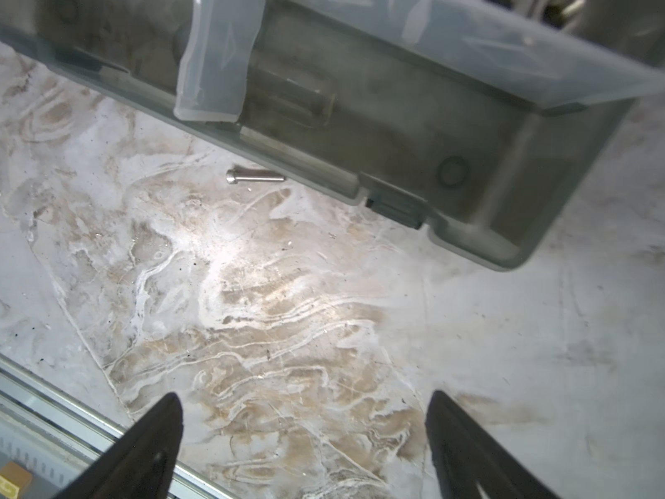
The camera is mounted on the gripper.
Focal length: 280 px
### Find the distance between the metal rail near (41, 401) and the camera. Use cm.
About 25.1 cm.

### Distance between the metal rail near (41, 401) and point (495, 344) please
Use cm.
About 40.4 cm.

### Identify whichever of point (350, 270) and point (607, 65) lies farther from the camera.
Point (350, 270).

